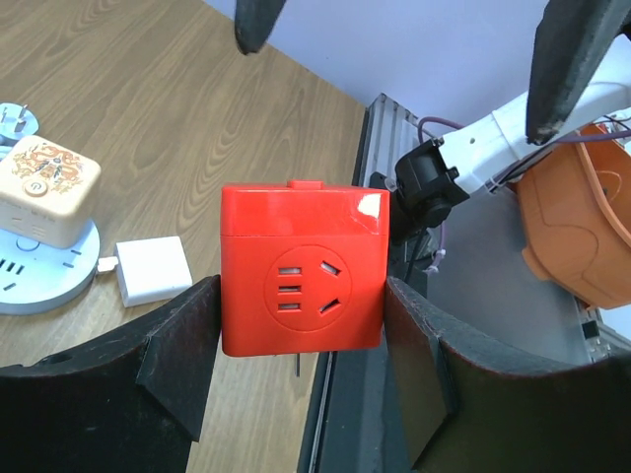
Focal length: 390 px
**If the image were spun a whole turn in its own plane, would the beige adapter lie to the right or left of the red cube socket?**
left

**Suppose a calibration error shifted a marker from the beige adapter to the red cube socket. In which direction is the shift, right or left?**
right

**If a photographer sorted just the red cube socket and the beige adapter into near and far layers, would the beige adapter go in the background or the foreground?**
the background

